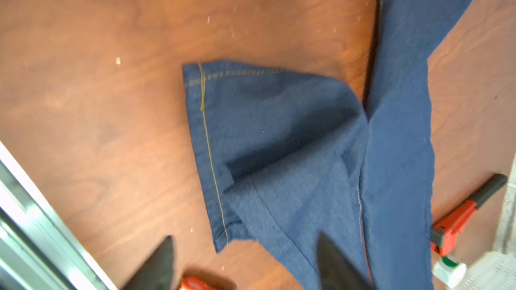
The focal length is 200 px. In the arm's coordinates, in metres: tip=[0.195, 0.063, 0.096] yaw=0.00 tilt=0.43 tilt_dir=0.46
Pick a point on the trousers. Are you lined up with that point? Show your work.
Trousers: at (311, 162)
Going straight down, the gripper lands at: (204, 163)
Offset right in the image ≈ 0.086 m
Offset up in the image ≈ -0.002 m
Image right, in the arm's axes = (cos(yaw), sin(yaw)) = (cos(0.00), sin(0.00)) = (1.000, 0.000)
Image up, in the arm's axes = (-sin(yaw), cos(yaw)) = (0.000, 1.000)
Move = offset right * image right + offset up * image up = 0.086 * (1.000, 0.000) + (-0.002) * (0.000, 1.000) = (0.086, -0.002) m
Goal = tip + move = (0.195, 0.063) + (0.086, -0.002) = (0.281, 0.061) m
Length of the move = sqrt(0.086^2 + (-0.002)^2) = 0.086 m
Lined up (within 0.02 m)? 0.086 >= 0.02, so no
